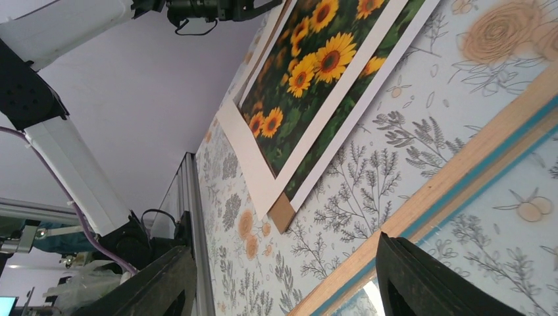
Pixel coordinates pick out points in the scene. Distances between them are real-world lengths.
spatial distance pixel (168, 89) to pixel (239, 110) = 23.6 cm
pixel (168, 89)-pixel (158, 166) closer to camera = pixel (168, 89)
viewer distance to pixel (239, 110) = 53.2 cm
